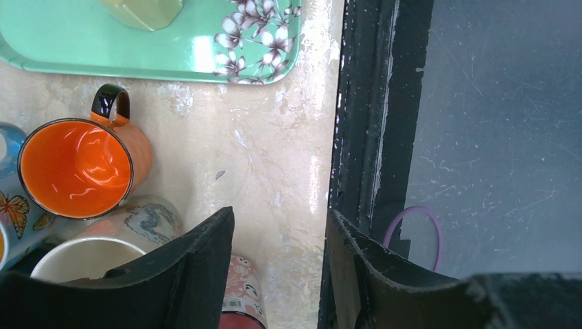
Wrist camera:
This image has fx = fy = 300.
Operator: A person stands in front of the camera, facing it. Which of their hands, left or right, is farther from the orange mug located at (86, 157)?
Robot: left
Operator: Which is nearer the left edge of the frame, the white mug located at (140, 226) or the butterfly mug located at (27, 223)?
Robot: the butterfly mug
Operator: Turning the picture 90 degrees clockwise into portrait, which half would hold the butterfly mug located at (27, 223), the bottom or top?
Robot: top
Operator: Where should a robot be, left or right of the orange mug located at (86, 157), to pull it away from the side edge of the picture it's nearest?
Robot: right
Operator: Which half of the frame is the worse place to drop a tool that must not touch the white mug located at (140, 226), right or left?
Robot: left
